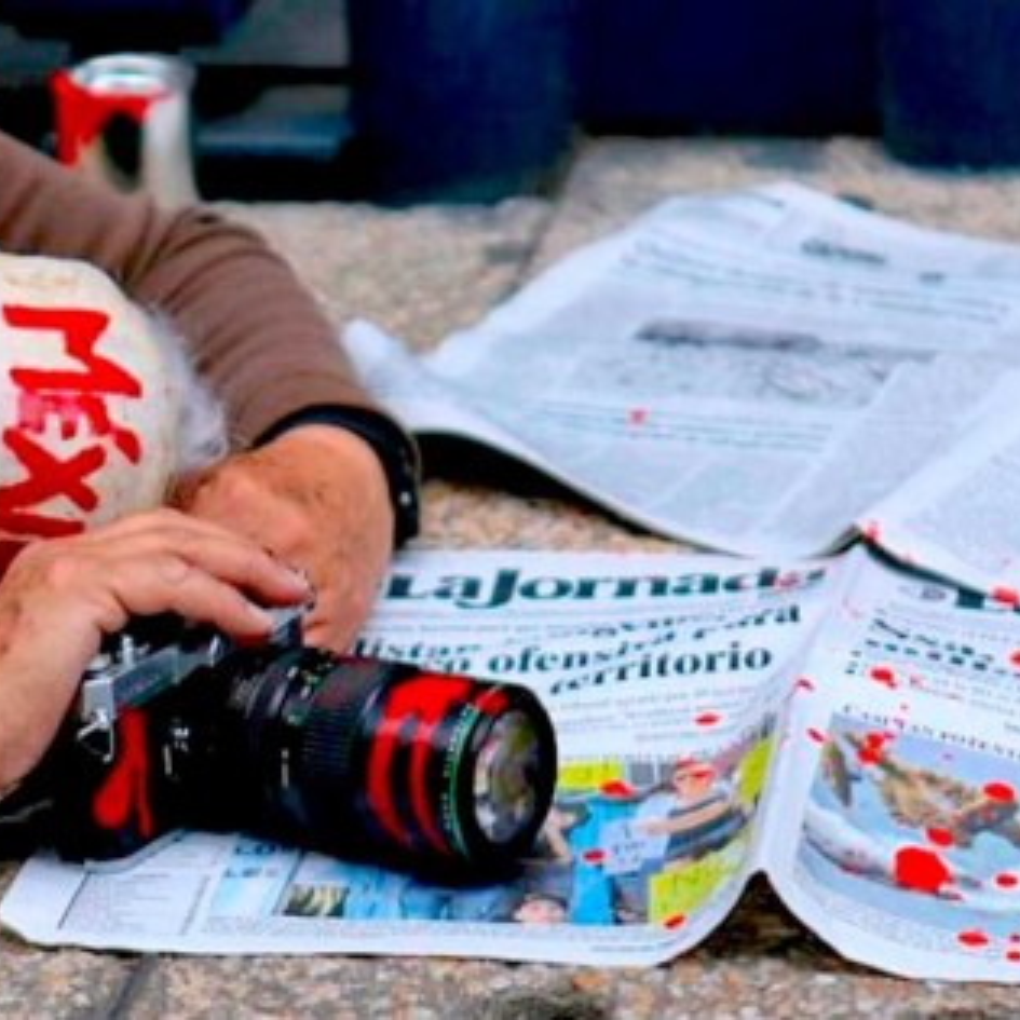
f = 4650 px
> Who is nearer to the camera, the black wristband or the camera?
The camera.
